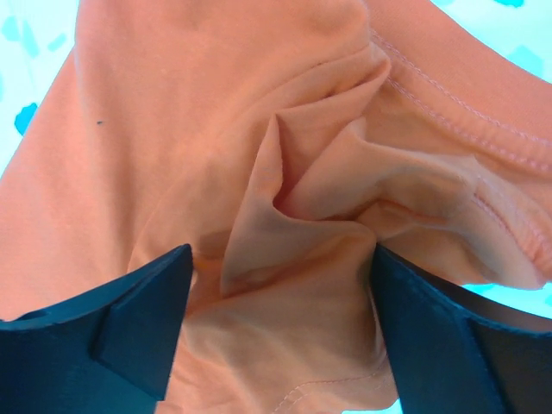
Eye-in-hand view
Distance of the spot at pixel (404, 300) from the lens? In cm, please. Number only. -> 10.8
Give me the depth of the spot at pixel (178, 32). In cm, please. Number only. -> 13.4
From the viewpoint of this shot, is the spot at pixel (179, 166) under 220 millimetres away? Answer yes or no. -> yes
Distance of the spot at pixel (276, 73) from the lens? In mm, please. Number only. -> 122
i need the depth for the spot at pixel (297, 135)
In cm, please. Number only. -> 12.0
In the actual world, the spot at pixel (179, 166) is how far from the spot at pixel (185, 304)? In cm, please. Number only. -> 5.8
